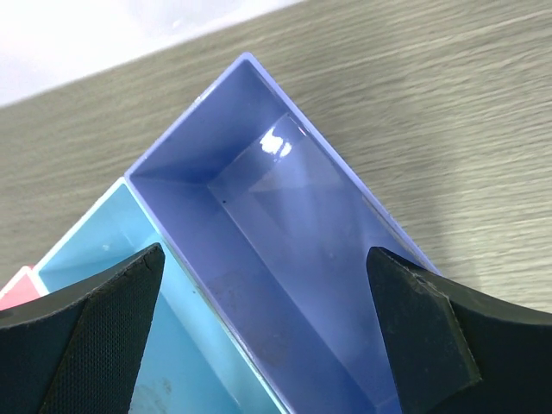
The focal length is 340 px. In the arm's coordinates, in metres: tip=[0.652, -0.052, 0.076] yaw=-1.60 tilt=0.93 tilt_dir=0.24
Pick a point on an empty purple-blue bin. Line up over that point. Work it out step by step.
Empty purple-blue bin: at (285, 216)
Spot straight below the gripper: (298, 240)
Error right in the image ≈ -0.007 m
Error up in the image ≈ 0.014 m
Image right, in the arm's axes = (cos(yaw), sin(yaw)) = (cos(-1.60), sin(-1.60)) = (-0.029, -1.000)
Image up, in the arm's axes = (-sin(yaw), cos(yaw)) = (1.000, -0.029)
Move = error right * image right + error up * image up = -0.007 * (-0.029, -1.000) + 0.014 * (1.000, -0.029) = (0.014, 0.007) m
Goal = tip + move = (0.652, -0.052) + (0.014, 0.007) = (0.666, -0.045) m
Distance to move = sqrt(0.014^2 + 0.007^2) = 0.016 m
Lined up to begin with (within 0.02 m)? 0.016 < 0.02, so yes
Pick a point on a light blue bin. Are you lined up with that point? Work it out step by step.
Light blue bin: at (103, 260)
Spot straight below the gripper: (298, 240)
Error right in the image ≈ -0.110 m
Error up in the image ≈ -0.012 m
Image right, in the arm's axes = (cos(yaw), sin(yaw)) = (cos(-1.60), sin(-1.60)) = (-0.029, -1.000)
Image up, in the arm's axes = (-sin(yaw), cos(yaw)) = (1.000, -0.029)
Move = error right * image right + error up * image up = -0.110 * (-0.029, -1.000) + (-0.012) * (1.000, -0.029) = (-0.009, 0.110) m
Goal = tip + move = (0.652, -0.052) + (-0.009, 0.110) = (0.643, 0.058) m
Distance to move = sqrt((-0.009)^2 + 0.110^2) = 0.110 m
Lined up (within 0.02 m)? 0.110 >= 0.02, so no
